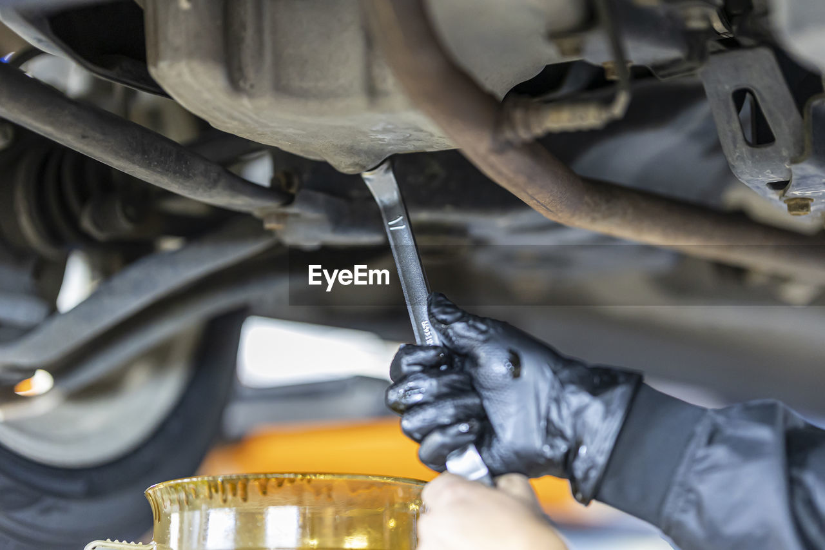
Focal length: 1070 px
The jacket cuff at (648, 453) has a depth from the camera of 67.5 centimeters.
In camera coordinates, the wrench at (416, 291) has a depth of 72.2 centimeters.
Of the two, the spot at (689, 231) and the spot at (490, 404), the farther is the spot at (689, 231).
